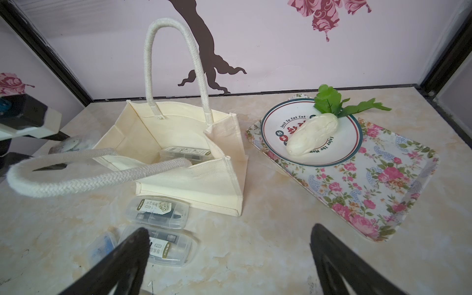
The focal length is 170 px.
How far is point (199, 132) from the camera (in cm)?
33.9
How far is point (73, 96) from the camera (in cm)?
68.7
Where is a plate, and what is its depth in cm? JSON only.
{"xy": [286, 117], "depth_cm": 41.9}
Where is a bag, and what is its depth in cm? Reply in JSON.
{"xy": [153, 126], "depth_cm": 34.6}
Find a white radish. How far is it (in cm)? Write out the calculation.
Pixel: (318, 127)
Edges: (291, 155), (333, 114)
Apparent size = sqrt((333 - 291)^2 + (155 - 114)^2) = 59 px
Actual size: about 12.3 cm
Distance = focal length * actual size / apparent size = 170 * 12.3 / 59 = 35.4 cm
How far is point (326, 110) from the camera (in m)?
0.396
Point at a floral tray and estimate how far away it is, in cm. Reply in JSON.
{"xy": [371, 188], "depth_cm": 28.5}
